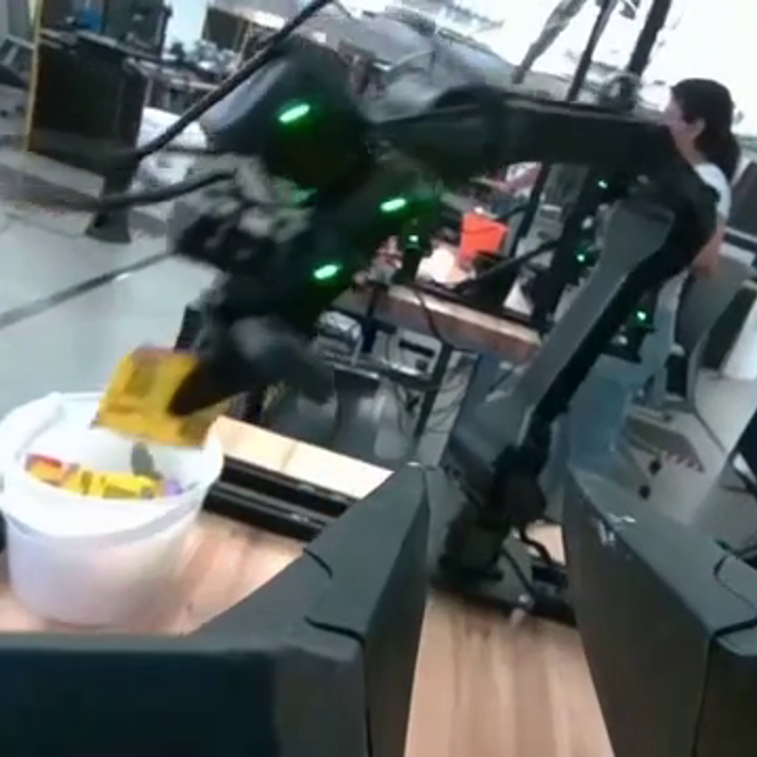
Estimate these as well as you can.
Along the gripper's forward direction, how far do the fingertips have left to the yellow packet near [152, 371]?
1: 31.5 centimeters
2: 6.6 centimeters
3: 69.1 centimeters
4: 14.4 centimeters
1
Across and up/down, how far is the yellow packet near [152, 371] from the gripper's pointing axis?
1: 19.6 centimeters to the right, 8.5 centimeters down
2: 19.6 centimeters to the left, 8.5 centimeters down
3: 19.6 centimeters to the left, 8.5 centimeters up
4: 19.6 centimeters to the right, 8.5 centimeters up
2
